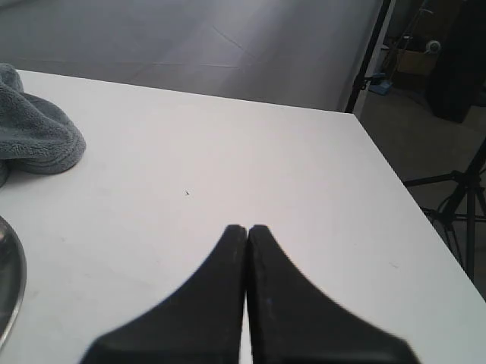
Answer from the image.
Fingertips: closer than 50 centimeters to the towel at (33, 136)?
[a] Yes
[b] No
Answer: a
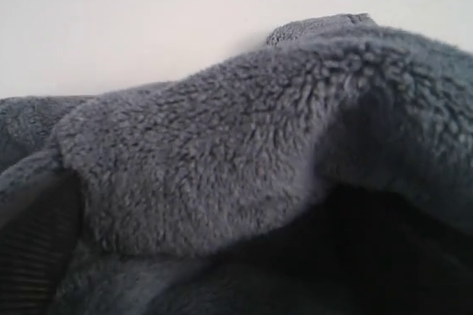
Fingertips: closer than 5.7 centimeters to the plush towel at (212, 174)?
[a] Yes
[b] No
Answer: a
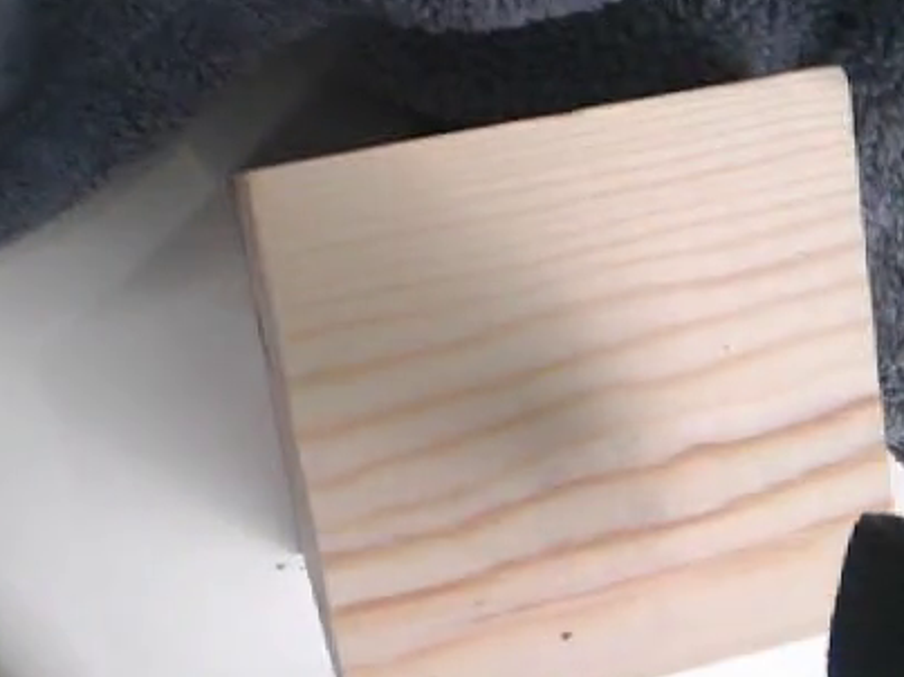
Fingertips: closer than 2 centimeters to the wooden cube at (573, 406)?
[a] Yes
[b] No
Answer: b
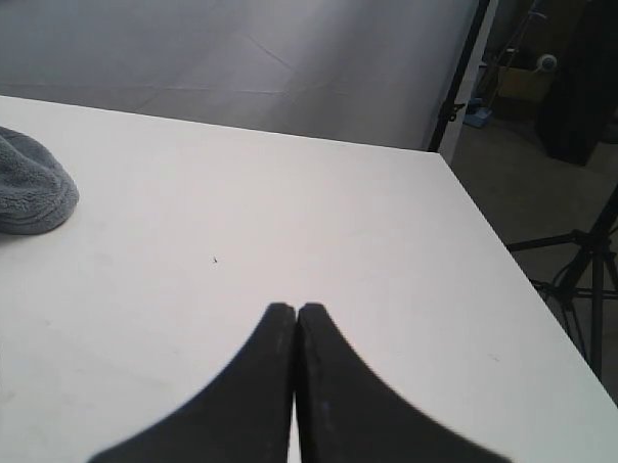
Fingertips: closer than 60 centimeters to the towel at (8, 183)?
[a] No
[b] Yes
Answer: b
